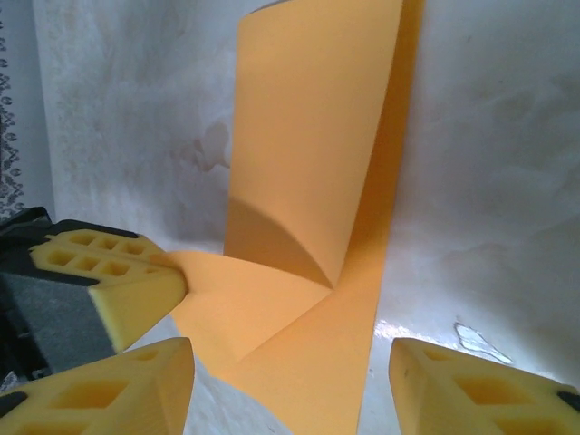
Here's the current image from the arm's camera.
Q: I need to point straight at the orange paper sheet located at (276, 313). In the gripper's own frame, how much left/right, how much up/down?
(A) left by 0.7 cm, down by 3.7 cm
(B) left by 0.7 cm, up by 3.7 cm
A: A
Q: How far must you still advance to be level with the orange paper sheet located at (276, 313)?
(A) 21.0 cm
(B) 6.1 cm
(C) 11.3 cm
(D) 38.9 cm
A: B
